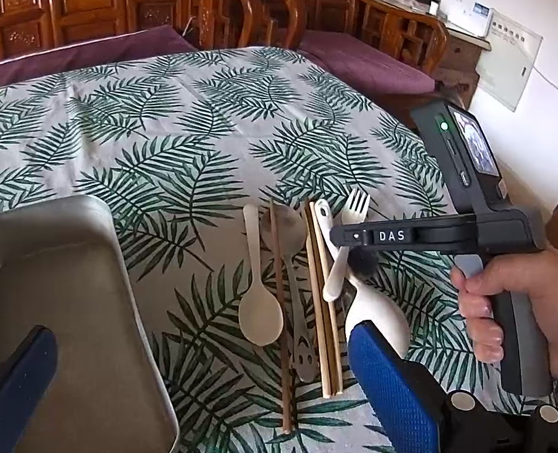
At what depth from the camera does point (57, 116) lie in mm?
420

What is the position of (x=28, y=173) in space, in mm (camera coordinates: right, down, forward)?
(-274, -60, 328)

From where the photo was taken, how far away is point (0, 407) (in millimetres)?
62

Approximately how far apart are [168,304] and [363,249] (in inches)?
6.99

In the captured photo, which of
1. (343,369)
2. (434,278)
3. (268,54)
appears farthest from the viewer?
(268,54)

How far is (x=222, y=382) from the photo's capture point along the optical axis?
0.228m

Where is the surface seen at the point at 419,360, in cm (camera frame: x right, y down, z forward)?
(12.1, 10.8, 27.1)

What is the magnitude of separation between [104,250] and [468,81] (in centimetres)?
184.0

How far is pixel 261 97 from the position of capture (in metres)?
0.547

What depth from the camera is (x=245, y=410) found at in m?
0.217

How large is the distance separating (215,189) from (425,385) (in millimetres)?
312

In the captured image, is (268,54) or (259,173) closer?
(259,173)

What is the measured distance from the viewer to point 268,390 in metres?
0.231

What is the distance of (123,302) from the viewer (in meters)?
0.247

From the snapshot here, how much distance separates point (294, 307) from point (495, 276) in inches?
6.13

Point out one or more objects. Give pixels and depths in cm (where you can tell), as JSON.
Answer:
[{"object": "beige spoon", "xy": [260, 290], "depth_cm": 28.4}, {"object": "light chopsticks", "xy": [332, 344], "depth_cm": 26.1}, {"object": "metal tray", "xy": [63, 354]}, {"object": "leaf-print tablecloth", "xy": [145, 131], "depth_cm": 42.1}, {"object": "dark chopstick", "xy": [285, 344], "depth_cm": 25.3}]

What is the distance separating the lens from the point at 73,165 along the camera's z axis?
351mm
